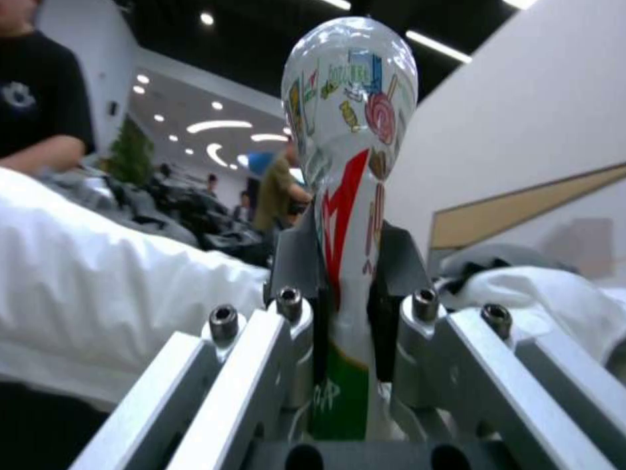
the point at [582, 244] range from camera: 1.22 metres
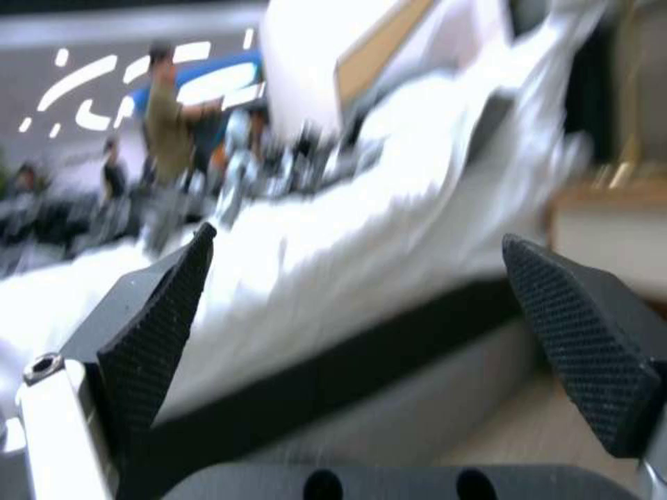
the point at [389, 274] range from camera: 0.72 metres
